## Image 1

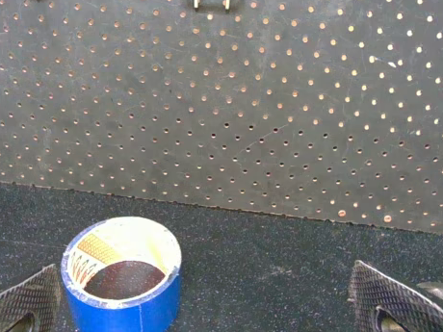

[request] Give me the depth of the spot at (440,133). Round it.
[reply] 0.32 m
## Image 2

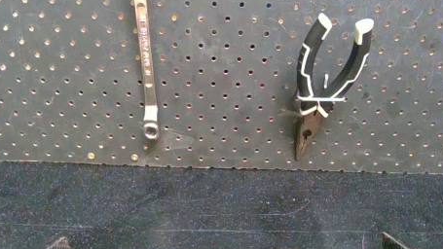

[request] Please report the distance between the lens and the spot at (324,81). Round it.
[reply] 0.33 m
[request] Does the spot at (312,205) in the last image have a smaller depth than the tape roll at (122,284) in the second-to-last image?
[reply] no
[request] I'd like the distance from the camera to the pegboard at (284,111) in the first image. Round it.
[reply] 0.33 m
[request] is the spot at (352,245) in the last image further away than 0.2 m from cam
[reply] yes
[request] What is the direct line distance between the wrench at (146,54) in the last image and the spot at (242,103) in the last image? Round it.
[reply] 0.11 m
